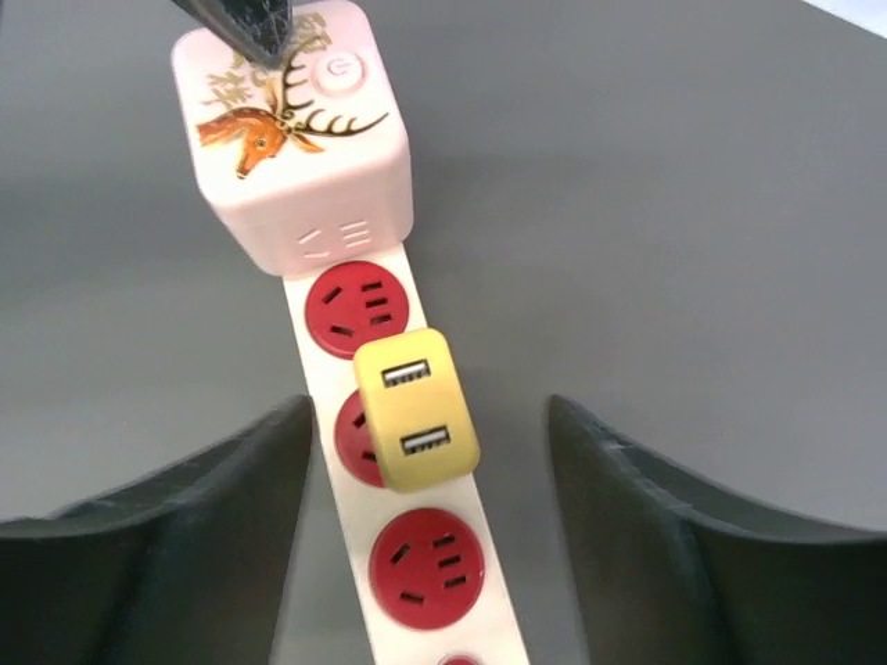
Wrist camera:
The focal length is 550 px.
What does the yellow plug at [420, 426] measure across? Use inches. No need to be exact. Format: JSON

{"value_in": 1}

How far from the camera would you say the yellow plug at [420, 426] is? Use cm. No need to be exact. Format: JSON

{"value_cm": 15}

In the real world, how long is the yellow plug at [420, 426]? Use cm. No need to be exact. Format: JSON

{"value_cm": 4}

